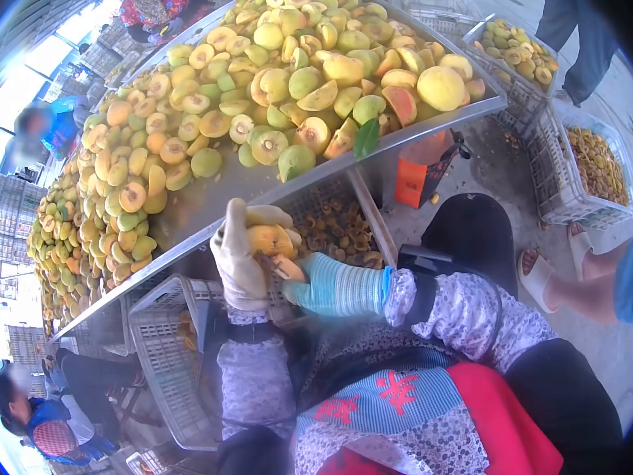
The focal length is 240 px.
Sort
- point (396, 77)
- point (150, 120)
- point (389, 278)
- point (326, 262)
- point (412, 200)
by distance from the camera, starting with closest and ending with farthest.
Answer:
point (389, 278) → point (326, 262) → point (396, 77) → point (150, 120) → point (412, 200)

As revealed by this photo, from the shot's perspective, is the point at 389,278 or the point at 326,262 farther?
the point at 326,262

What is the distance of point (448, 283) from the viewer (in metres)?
0.23

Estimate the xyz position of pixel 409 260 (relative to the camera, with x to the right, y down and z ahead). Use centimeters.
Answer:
(11.1, 2.7, 27.4)

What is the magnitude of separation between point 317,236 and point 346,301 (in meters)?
0.54

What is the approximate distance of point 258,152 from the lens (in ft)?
1.23

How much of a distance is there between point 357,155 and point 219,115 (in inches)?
12.04

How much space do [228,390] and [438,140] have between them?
0.77 meters

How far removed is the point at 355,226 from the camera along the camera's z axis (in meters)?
0.74

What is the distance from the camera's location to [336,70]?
316 millimetres

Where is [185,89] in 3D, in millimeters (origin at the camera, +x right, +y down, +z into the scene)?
(-270, -315, 388)

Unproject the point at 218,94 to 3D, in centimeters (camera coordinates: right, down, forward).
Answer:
(-21.1, -31.8, 44.0)

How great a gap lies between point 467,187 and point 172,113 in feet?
2.96

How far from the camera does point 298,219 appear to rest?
83.5 cm

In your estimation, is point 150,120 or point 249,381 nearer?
point 249,381

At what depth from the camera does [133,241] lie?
16.60 inches

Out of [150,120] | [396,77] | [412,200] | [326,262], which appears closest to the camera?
[326,262]

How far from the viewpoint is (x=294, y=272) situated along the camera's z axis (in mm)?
281

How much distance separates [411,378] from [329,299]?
0.398 ft

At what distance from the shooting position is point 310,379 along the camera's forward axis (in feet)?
1.05

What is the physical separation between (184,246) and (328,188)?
0.54 meters

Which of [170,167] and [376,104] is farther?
[170,167]

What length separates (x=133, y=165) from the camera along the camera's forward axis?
40.8cm
